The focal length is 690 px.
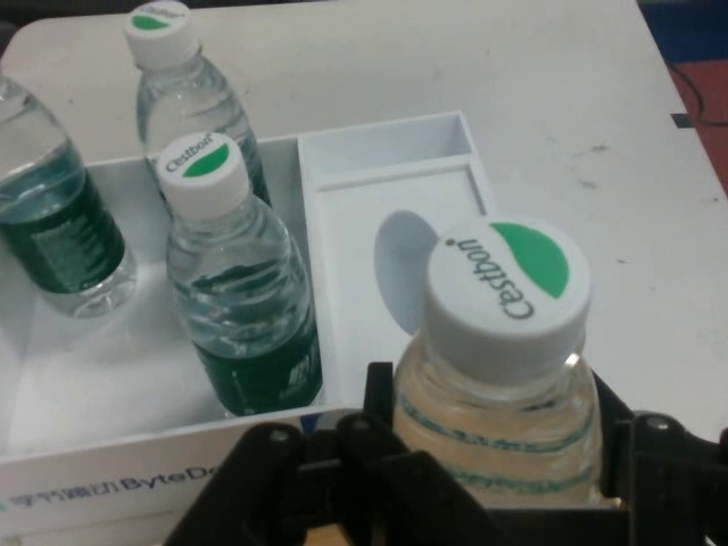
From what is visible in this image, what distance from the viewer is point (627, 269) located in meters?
0.442

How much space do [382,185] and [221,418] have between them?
16.2cm

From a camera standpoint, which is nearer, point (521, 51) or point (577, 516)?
point (577, 516)

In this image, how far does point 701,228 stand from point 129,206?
37.4 centimetres

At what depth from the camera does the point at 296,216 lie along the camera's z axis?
1.519 ft

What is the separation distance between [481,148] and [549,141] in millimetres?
52

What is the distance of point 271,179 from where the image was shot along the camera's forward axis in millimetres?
442

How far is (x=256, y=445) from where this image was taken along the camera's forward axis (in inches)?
4.90

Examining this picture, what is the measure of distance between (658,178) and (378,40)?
277mm

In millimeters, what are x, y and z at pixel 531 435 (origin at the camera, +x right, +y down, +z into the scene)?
(35, 34, 145)

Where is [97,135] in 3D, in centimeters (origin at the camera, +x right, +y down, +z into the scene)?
(-21.8, -11.2, 56.7)

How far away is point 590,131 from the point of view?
528 mm

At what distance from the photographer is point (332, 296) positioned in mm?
347

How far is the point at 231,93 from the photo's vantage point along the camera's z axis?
354 mm

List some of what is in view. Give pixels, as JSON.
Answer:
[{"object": "white cap", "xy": [509, 284]}]

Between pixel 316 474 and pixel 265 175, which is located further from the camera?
pixel 265 175

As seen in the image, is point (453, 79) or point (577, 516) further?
point (453, 79)

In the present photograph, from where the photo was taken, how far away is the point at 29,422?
0.401 m
